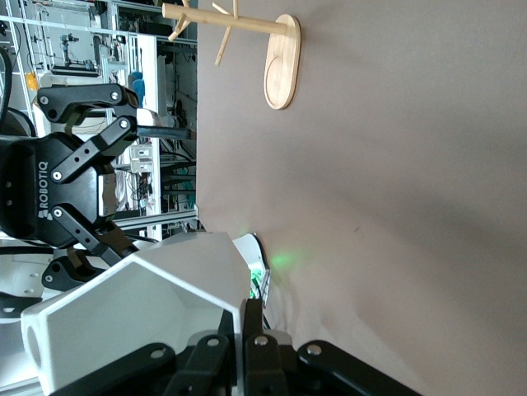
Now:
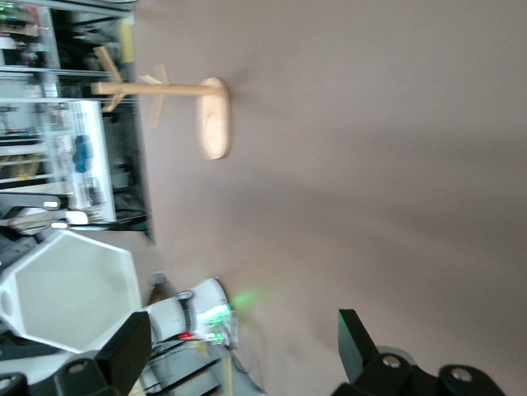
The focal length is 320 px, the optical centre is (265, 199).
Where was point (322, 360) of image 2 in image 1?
[359, 338]
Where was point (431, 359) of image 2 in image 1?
[499, 367]
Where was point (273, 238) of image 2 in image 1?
[327, 202]
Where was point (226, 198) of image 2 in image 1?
[279, 153]
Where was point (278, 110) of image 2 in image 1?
[360, 59]
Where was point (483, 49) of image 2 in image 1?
out of view
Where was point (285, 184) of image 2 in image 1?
[352, 145]
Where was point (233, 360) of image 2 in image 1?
hidden
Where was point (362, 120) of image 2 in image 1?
[472, 78]
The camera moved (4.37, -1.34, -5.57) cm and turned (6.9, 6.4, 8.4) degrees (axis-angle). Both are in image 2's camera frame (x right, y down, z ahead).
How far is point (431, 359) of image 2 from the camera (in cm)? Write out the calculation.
In image 1: (499, 367)
Lens distortion: small
Without the rotation = (499, 367) rotated by (-6.9, -6.4, -8.4) degrees = (485, 370)
Disparity in x = 485 − 431 = 54 px
Pixels from centre = 485 − 265 = 220 px
Depth = (focal length × move right − pixels from centre × move ahead) / disparity = (320 × 4.37 − 220 × (-5.57)) / 54 = (1398.4 − (-1225.4)) / 54 = 2623.8 / 54 = 48.6 cm
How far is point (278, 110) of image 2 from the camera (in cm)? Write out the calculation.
In image 1: (360, 59)
Lens distortion: small
Without the rotation = (360, 59) rotated by (-6.9, -6.4, -8.4) degrees = (302, 96)
Disparity in x = 302 − 278 = 24 px
Pixels from centre = 302 − 265 = 37 px
Depth = (focal length × move right − pixels from centre × move ahead) / disparity = (320 × 4.37 − 37 × (-5.57)) / 24 = (1398.4 − (-206.09)) / 24 = 1604.49 / 24 = 66.9 cm
